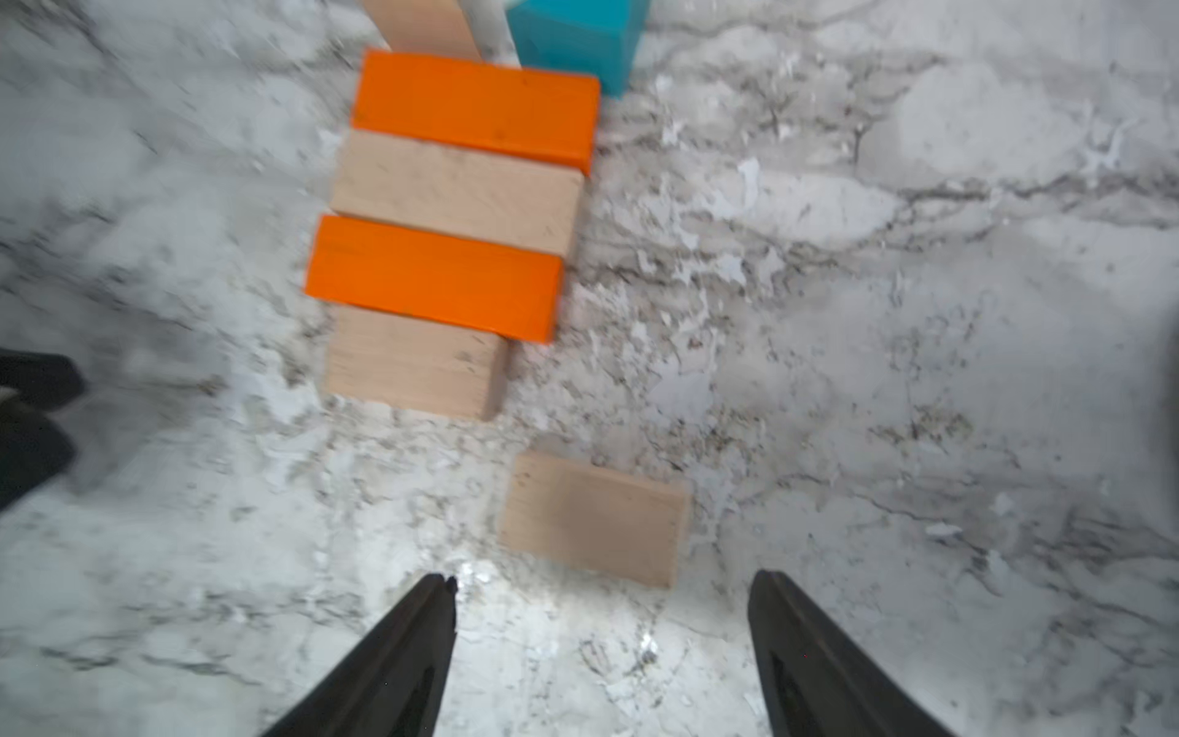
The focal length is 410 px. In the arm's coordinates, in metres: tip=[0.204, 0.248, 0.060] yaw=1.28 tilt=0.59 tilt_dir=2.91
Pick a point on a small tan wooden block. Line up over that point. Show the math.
Small tan wooden block: at (592, 517)
Where the gripper would land: (596, 551)
Gap right in the image ≈ -0.001 m
Gap up in the image ≈ 0.010 m
Image right, in the arm's axes = (cos(yaw), sin(yaw)) = (cos(1.28), sin(1.28)) = (0.287, 0.958)
Image up, in the arm's axes = (-sin(yaw), cos(yaw)) = (-0.958, 0.287)
Move = gap right * image right + gap up * image up = -0.001 * (0.287, 0.958) + 0.010 * (-0.958, 0.287) = (-0.010, 0.002) m
Goal = tip + move = (0.204, 0.248) + (-0.010, 0.002) = (0.194, 0.250) m
Distance to move = sqrt((-0.010)^2 + 0.002^2) = 0.010 m
Already lined up (within 0.02 m)? 0.010 < 0.02, so yes
